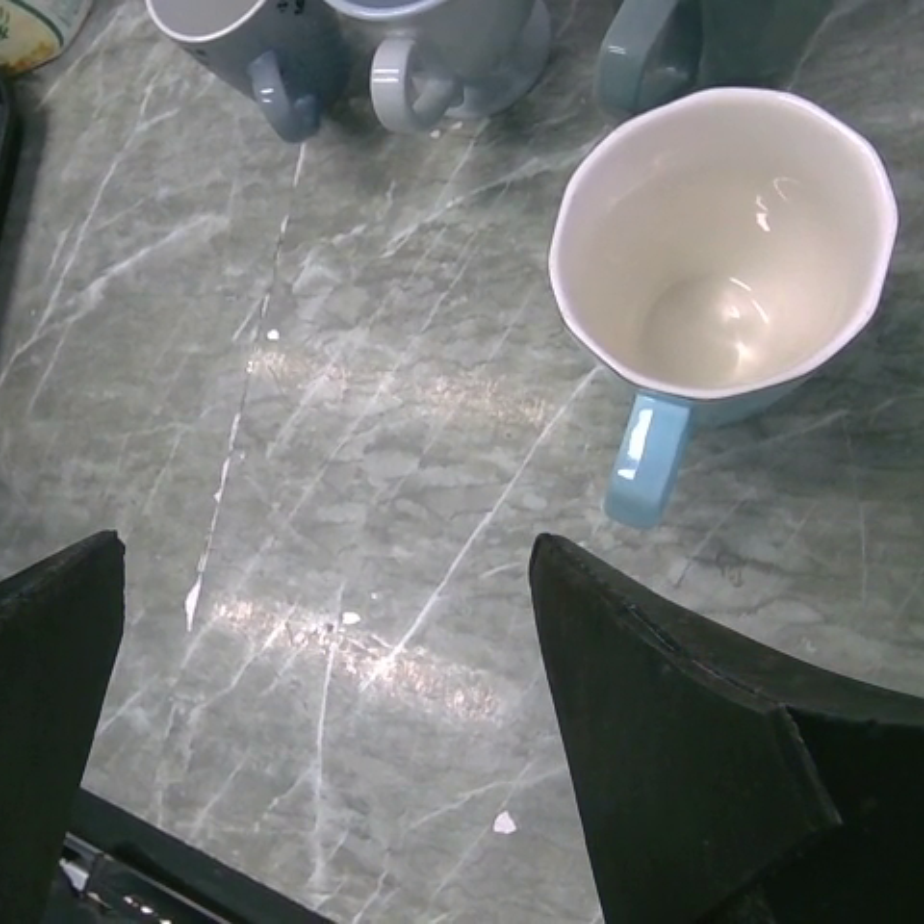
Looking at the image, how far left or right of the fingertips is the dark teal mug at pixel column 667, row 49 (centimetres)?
Estimate: 10.0 cm to the right.
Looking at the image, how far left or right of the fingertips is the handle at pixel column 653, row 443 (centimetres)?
Estimate: 8.7 cm to the right.
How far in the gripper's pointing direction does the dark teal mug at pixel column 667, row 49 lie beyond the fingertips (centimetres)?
The dark teal mug at pixel column 667, row 49 is 16.2 cm ahead.
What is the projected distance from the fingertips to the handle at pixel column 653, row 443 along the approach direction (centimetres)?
Around 5.5 cm forward.
